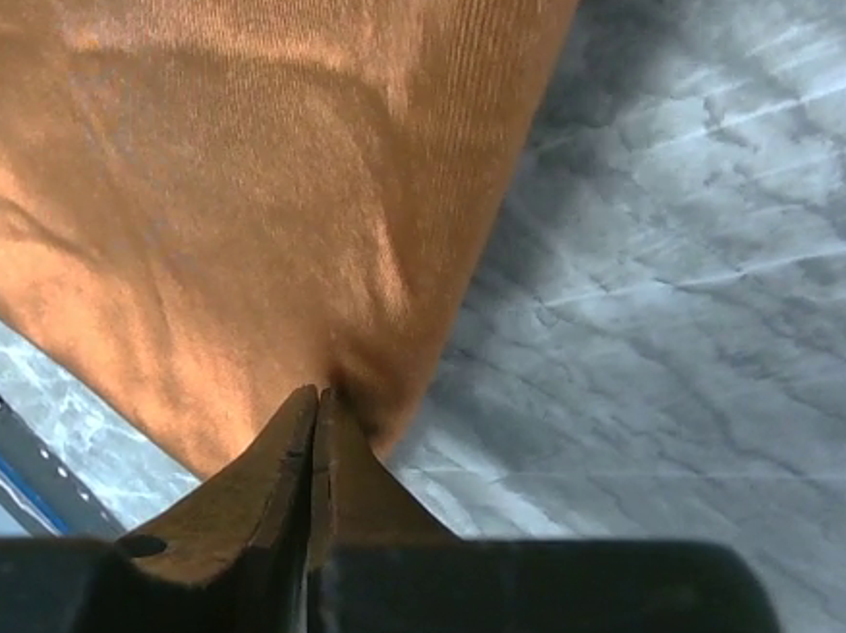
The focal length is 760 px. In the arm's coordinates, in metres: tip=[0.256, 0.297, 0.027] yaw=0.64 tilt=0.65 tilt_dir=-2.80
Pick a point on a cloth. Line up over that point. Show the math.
Cloth: pixel (196, 107)
Going straight down, the gripper lands at: (351, 375)
Offset right in the picture ≈ -0.032 m
Offset up in the picture ≈ 0.051 m
Picture right, in the arm's axes = (cos(yaw), sin(yaw)) = (cos(0.64), sin(0.64)) = (0.802, 0.597)
Picture up, in the arm's axes = (-sin(yaw), cos(yaw)) = (-0.597, 0.802)
Move = offset right × picture right + offset up × picture up = -0.032 × (0.802, 0.597) + 0.051 × (-0.597, 0.802) = (-0.056, 0.022) m
New position = tip + move = (0.256, 0.297) + (-0.056, 0.022) = (0.200, 0.319) m
Distance to move = √((-0.056)² + 0.022²) = 0.060 m
Lined up before the move (within 0.02 m)? 0.060 ≥ 0.02, so no
